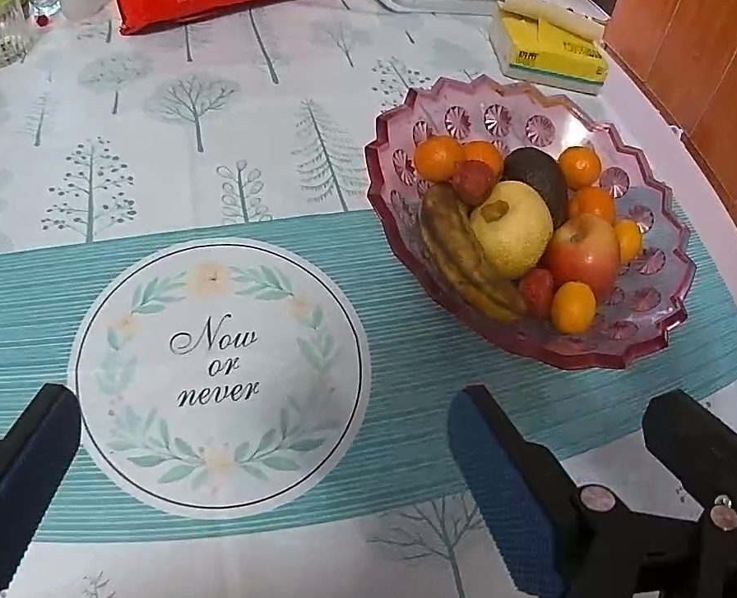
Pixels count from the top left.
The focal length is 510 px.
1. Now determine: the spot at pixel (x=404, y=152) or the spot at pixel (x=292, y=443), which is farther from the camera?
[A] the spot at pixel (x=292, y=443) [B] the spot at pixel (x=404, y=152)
B
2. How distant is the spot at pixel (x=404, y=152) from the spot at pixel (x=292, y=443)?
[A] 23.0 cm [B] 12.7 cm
A
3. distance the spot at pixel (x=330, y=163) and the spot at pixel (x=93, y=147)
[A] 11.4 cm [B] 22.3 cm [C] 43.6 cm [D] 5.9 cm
B
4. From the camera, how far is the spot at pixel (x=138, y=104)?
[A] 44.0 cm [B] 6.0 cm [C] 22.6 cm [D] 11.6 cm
A
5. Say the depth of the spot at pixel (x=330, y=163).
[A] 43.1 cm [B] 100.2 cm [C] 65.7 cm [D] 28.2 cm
A
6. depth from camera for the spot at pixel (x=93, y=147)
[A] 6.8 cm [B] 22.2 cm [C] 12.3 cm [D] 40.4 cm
D
